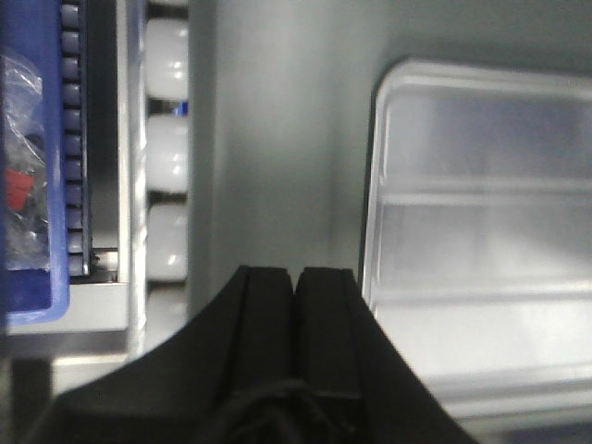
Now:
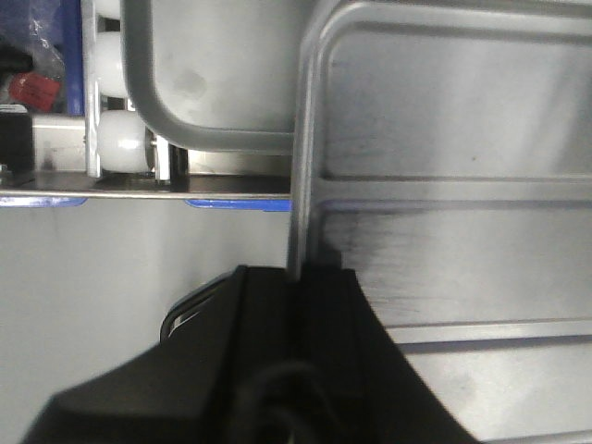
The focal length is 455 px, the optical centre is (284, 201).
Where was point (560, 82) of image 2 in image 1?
[517, 149]
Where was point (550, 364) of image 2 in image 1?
[522, 341]
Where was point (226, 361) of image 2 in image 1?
on the gripper
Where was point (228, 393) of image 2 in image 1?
on the gripper
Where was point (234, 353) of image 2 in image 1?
on the gripper
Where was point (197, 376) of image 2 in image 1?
on the gripper
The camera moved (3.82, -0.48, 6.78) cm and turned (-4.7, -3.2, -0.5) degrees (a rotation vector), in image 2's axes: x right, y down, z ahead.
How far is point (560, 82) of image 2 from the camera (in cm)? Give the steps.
In image 1: (517, 149)
Lens distortion: small
Without the rotation = (517, 149) rotated by (4.7, 3.2, 0.5) degrees = (554, 111)
Parallax in y = 111 − 82 = 29 px
Pixels from centre = 111 − 201 = -90 px
Depth = (focal length × move down − pixels from centre × move ahead) / parallax = (455 × (-0.48) − (-90) × 6.78) / 29 = (-218.4 − (-610.2)) / 29 = 391.8 / 29 = 13.5 cm
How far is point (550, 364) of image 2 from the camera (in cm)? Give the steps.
In image 1: (522, 341)
Lens distortion: small
Without the rotation = (522, 341) rotated by (4.7, 3.2, 0.5) degrees = (549, 307)
Parallax in y = 307 − 364 = -57 px
Pixels from centre = 307 − 201 = 106 px
Depth = (focal length × move down − pixels from centre × move ahead) / parallax = (455 × (-0.48) − 106 × 6.78) / (-57) = (-218.4 − 718.68) / (-57) = -937.08 / (-57) = 16.4 cm
